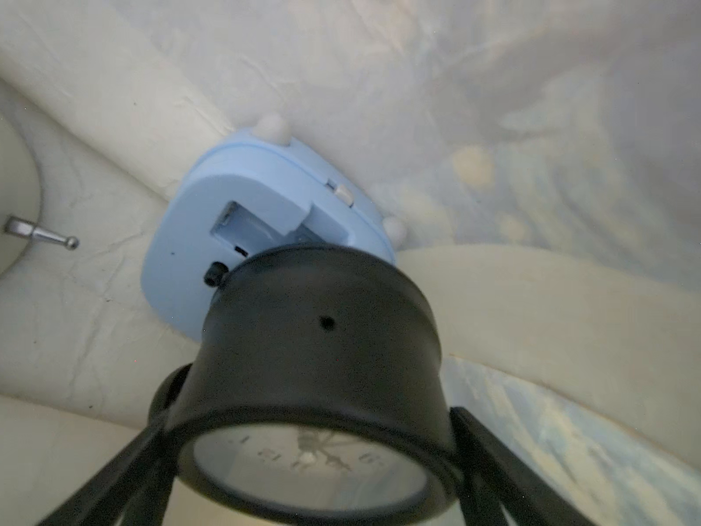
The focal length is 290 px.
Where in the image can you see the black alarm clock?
[316,340]

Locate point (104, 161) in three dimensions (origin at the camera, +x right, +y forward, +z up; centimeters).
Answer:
(-10.7, 11.5, 4.1)

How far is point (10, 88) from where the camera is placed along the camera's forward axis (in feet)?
0.301

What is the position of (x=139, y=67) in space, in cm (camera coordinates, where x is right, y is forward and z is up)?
(-7.3, 9.3, 6.3)

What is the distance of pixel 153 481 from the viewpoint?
74 mm

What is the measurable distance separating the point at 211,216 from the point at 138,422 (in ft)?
0.372

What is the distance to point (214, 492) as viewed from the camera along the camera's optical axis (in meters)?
0.079

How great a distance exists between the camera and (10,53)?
8.8cm

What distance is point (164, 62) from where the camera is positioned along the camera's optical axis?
9.3cm

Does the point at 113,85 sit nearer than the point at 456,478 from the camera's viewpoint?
No

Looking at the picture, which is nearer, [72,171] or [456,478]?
[456,478]

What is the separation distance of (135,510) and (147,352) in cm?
7.9

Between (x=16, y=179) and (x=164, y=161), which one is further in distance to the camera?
(x=164, y=161)

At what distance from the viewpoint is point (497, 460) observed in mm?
78

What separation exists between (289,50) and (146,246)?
10.5 centimetres

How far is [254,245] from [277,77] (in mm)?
53

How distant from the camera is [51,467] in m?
0.100

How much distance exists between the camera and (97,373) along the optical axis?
0.400 ft
